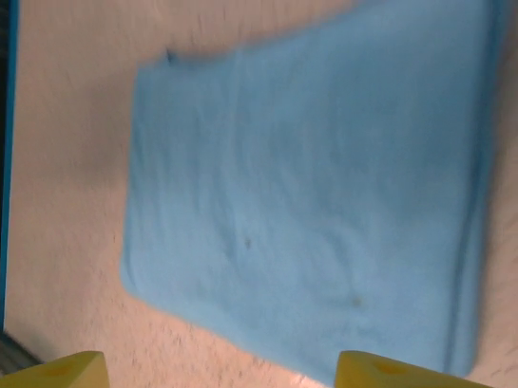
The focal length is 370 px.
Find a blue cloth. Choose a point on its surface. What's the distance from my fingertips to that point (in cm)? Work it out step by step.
Where the fingertips would meet: at (220, 369), depth: about 9.3 cm
Blue cloth: at (310, 165), depth: about 21.0 cm
Ahead = object depth - fingertip depth = 21.0 - 9.3 = 11.7 cm
Right of the fingertips: about 5.2 cm
Down from the fingertips: about -7.2 cm
Distance = sqrt(ahead^2 + right^2 + down^2) = sqrt(11.7^2 + 5.2^2 + (-7.2)^2) = 14.7 cm
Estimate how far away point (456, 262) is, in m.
0.165
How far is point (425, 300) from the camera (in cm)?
17.4
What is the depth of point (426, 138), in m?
0.172
